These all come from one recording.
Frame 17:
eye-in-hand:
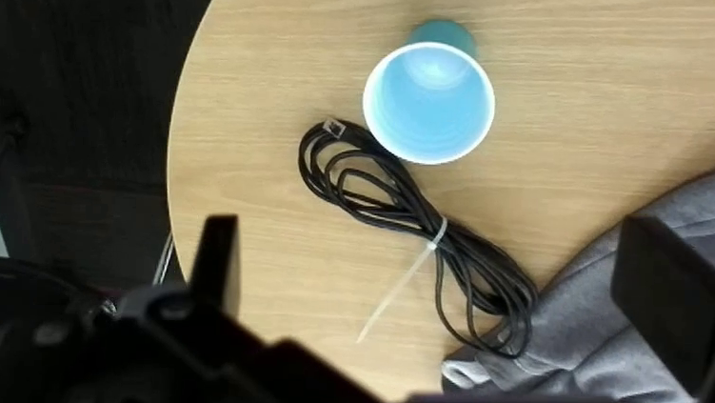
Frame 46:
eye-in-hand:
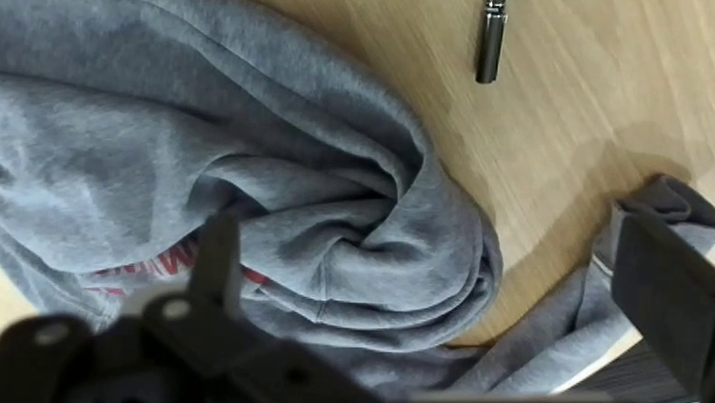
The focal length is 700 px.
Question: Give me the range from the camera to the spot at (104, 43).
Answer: 0.429 metres.

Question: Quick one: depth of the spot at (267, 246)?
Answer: 0.407 metres.

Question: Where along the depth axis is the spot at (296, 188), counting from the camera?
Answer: 0.406 metres.

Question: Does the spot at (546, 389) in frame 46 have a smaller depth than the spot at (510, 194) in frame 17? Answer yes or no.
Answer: Yes.

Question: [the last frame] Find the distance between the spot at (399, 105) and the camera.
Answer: 0.394 metres.

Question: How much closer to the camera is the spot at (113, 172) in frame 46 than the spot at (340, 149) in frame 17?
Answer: 0.256 metres.

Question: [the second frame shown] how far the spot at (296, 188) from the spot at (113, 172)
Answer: 0.117 metres.

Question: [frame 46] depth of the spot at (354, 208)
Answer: 0.405 metres.

